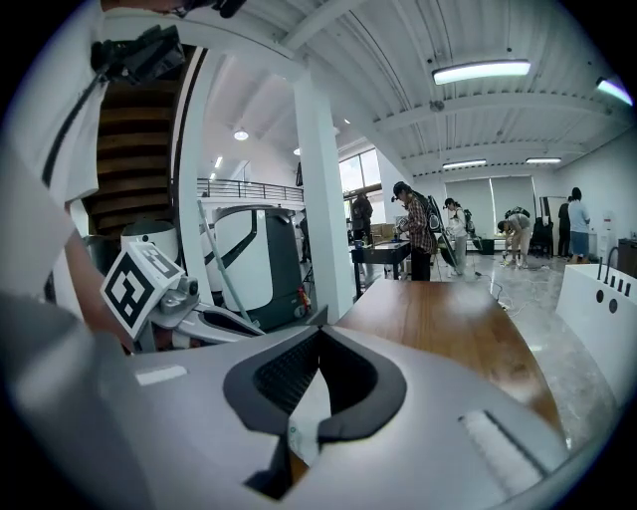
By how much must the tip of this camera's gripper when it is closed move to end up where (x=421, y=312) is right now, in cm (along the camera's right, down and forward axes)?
(37.4, 16.2, 35.7)

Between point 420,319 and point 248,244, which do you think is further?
point 248,244

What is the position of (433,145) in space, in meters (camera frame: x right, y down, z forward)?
(2.586, -2.447, 2.503)

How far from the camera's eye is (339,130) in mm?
4926

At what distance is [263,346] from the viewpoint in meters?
0.069

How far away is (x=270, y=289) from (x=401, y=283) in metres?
0.936

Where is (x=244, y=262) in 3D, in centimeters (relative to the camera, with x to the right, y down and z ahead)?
(-56.1, 7.0, 104.0)

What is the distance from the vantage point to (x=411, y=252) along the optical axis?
1.727 metres

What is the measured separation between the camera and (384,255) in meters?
1.359

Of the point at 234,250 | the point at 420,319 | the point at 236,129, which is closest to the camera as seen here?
the point at 420,319

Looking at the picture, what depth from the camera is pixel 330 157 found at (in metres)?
1.030

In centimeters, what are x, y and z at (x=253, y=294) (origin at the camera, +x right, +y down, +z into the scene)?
(-50.8, 31.4, 106.3)

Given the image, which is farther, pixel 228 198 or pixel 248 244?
pixel 228 198

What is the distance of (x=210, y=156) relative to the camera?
4.285 meters

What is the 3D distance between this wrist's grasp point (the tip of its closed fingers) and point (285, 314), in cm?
122.4

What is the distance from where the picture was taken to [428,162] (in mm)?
3127

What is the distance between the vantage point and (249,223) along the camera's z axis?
1.064 meters

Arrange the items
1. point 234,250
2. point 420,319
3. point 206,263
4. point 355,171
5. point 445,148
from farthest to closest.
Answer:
point 355,171 → point 445,148 → point 206,263 → point 234,250 → point 420,319

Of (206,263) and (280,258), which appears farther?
(206,263)

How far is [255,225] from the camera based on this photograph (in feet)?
3.573

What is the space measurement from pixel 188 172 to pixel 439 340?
47.46 inches

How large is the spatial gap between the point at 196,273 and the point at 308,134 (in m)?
1.221

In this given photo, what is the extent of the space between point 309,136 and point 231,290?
1215 mm

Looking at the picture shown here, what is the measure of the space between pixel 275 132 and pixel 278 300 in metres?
6.207

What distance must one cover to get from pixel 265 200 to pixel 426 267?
6.504m

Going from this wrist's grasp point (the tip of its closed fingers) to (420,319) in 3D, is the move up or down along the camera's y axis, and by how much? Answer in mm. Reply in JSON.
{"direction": "down", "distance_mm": 172}

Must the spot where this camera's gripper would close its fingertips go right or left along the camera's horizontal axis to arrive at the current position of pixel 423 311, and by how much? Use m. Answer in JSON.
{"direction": "right", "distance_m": 0.387}
